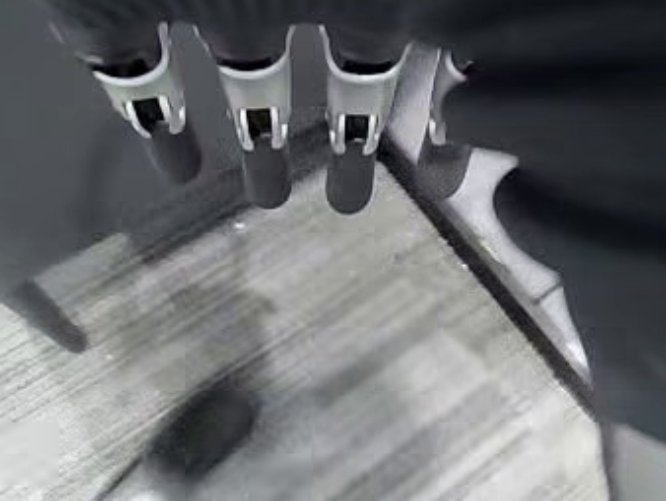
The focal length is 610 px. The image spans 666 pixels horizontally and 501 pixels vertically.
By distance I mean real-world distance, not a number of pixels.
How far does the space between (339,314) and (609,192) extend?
65.5 centimetres

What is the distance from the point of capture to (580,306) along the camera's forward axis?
0.282ft

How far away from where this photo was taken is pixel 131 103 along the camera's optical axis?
15.1 centimetres

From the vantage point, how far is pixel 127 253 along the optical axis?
2.311 feet

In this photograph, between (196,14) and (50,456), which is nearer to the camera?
(196,14)

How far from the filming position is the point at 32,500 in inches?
23.33

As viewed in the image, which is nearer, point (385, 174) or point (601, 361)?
point (601, 361)

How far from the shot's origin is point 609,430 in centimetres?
10.1

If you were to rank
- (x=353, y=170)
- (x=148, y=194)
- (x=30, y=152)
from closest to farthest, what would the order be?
(x=353, y=170), (x=30, y=152), (x=148, y=194)

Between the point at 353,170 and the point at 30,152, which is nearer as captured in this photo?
the point at 353,170

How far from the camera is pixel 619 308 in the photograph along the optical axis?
77mm

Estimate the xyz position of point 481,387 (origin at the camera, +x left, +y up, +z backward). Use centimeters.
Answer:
(-17.2, -16.0, -70.7)

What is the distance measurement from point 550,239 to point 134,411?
0.630 m

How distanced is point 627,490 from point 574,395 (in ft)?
2.213

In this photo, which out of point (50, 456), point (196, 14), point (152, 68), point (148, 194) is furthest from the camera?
point (50, 456)

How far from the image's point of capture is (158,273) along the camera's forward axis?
702mm

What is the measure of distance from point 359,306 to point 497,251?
19.3 cm

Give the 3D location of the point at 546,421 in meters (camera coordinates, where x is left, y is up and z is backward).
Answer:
(-0.245, -0.197, -0.703)

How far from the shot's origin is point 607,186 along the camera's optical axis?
0.068 m

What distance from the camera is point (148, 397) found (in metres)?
0.643

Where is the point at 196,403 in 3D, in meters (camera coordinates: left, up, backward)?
(0.147, -0.165, -0.650)

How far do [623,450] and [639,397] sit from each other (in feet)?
0.050

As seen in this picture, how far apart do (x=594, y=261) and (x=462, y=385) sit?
661 millimetres
